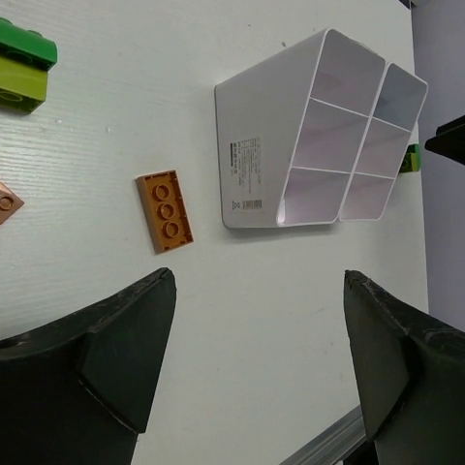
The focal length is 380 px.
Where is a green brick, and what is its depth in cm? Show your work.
Location: (21, 46)
Edge pixels: (13, 60), (26, 30)
Size in pixels = sqrt((26 - 13)^2 + (60 - 30)^2) = 33 px
Actual size ≈ 1.9 cm
Distance = focal length * actual size / size in pixels = 380 * 1.9 / 33 = 21.9 cm
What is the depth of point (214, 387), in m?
0.360
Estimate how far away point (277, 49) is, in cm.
43.7
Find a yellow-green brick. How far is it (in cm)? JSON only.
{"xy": [13, 84], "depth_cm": 22.0}
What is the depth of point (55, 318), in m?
0.262
